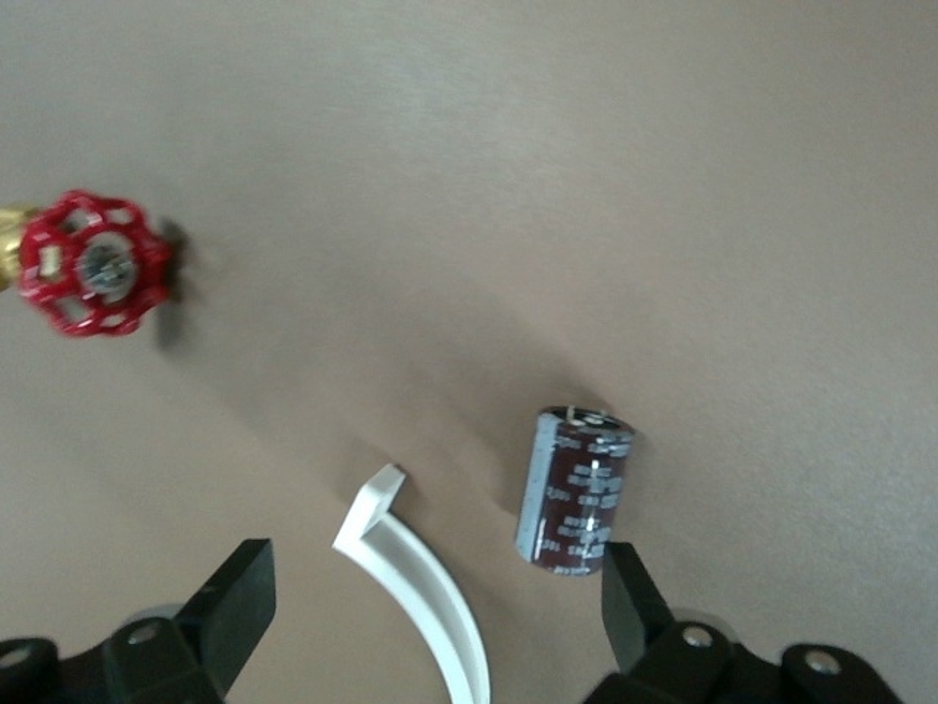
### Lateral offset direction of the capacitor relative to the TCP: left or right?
Right for the capacitor.

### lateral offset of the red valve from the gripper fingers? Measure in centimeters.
Approximately 11.6 cm left.

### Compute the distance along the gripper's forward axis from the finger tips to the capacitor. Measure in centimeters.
0.5 cm ahead.

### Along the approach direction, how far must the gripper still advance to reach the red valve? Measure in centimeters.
Around 3.1 cm forward.

